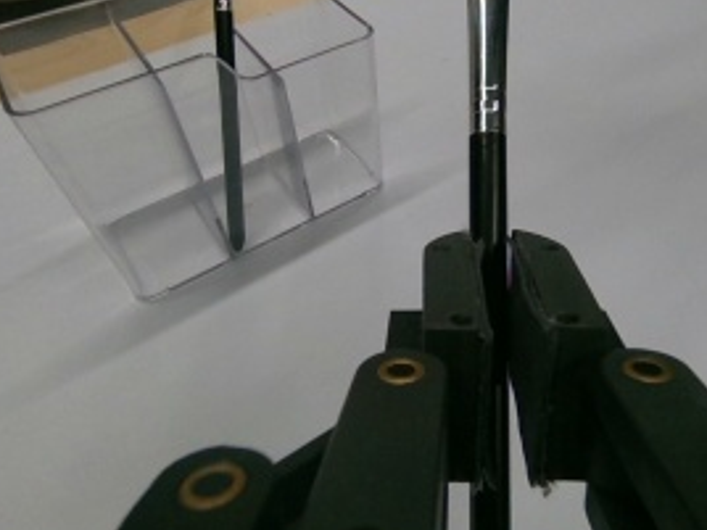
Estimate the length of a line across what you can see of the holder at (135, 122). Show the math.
Physical size ≈ 12.8 cm
Edges: (53, 173), (365, 24)
Size in pixels = √((365 − 53)² + (173 − 24)²) = 346 px
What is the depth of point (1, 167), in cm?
30.2
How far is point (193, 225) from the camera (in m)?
0.235
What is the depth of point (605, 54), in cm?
37.5
